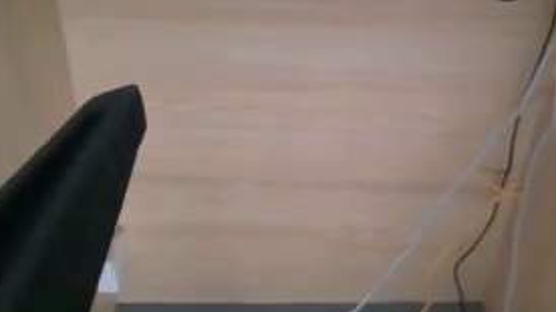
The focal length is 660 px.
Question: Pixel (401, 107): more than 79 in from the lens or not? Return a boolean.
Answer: False

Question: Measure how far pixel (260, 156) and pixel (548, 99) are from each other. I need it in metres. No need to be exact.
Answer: Roughly 0.47 m.

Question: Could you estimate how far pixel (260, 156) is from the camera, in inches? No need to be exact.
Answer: It's 44 in away.

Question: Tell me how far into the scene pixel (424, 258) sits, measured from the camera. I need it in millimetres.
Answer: Pixel (424, 258) sits about 1242 mm away.

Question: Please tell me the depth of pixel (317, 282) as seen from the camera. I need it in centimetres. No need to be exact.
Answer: The depth is 129 cm.

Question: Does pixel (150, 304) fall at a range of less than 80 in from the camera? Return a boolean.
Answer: True

